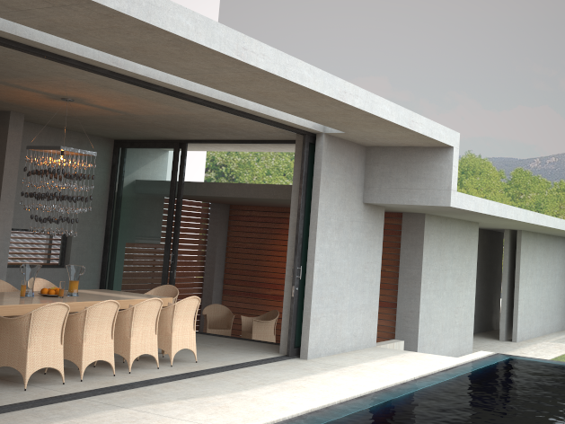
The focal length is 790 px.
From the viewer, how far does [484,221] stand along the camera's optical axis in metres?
16.9

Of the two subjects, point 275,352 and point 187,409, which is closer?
point 187,409

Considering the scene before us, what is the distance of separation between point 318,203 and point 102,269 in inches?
197

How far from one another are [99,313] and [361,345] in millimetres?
5242

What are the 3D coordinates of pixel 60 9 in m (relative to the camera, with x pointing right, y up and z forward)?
(-1.64, 1.51, 5.95)

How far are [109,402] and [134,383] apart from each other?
889 millimetres

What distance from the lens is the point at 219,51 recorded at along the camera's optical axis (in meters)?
6.90

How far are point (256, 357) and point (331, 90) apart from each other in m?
4.36

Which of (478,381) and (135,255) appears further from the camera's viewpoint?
(135,255)

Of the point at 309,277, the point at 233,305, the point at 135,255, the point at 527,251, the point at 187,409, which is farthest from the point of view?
the point at 527,251

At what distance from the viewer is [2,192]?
11.9 meters

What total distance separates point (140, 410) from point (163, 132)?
20.5 feet

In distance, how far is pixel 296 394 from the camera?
8.91m

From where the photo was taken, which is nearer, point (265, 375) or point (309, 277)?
point (265, 375)

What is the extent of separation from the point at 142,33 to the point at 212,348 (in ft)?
20.8

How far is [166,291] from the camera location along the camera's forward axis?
39.7 feet

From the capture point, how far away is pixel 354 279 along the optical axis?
41.5ft

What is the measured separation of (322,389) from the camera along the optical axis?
30.5ft

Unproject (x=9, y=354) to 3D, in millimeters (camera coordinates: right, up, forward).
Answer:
(-2737, -1422, 8380)

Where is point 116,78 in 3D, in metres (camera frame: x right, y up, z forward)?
(-1.72, 1.39, 8.35)

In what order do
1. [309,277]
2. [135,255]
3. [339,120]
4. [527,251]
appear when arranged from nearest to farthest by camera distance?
1. [339,120]
2. [309,277]
3. [135,255]
4. [527,251]

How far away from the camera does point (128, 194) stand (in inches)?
573

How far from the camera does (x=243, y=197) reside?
13998 mm
